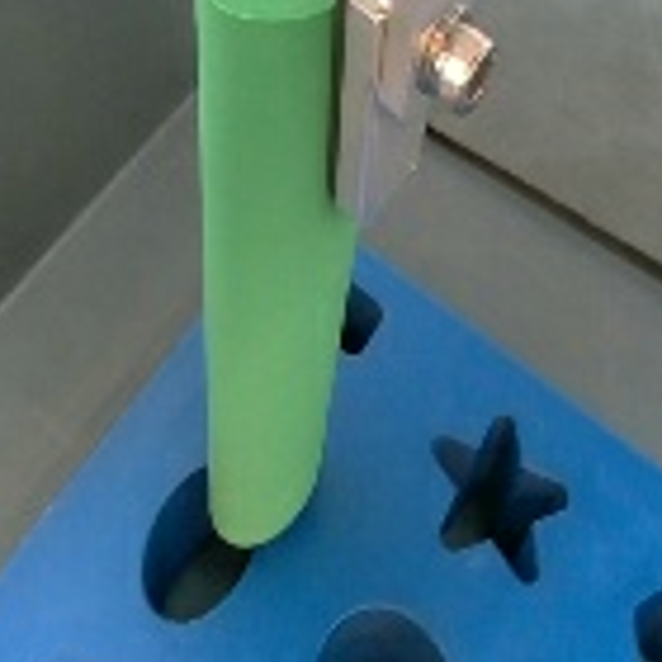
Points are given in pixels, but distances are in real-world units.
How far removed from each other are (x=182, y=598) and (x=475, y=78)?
0.672ft

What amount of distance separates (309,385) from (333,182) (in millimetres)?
51

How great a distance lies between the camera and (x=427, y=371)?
0.272 metres

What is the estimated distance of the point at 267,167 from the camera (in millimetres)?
125

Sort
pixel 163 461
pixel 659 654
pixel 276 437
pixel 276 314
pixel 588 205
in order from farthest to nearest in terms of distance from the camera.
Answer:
pixel 588 205, pixel 659 654, pixel 163 461, pixel 276 437, pixel 276 314

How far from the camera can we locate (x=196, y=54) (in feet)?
1.293

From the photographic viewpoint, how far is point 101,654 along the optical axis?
0.712 feet

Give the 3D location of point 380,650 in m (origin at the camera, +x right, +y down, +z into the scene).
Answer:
(0.016, 0.079, 0.252)

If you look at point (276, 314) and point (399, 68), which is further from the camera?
point (276, 314)

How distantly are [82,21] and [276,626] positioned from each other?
0.739ft

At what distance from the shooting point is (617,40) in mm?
357

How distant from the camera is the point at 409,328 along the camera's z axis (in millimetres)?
279

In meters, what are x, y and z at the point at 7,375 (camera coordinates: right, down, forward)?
(-0.142, 0.015, 0.313)

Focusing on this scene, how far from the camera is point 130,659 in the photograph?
217 millimetres

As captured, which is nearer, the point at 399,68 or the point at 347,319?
the point at 399,68

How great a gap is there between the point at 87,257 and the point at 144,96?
73mm

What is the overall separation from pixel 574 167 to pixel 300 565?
0.220 meters

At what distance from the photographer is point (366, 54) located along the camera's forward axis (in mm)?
108

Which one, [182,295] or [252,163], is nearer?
[252,163]

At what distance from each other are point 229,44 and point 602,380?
26.9 centimetres

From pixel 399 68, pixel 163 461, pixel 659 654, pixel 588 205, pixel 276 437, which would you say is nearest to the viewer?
pixel 399 68

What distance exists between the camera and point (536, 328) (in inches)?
13.71

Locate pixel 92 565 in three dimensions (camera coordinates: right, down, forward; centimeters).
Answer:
(-7.5, 5.5, 22.9)
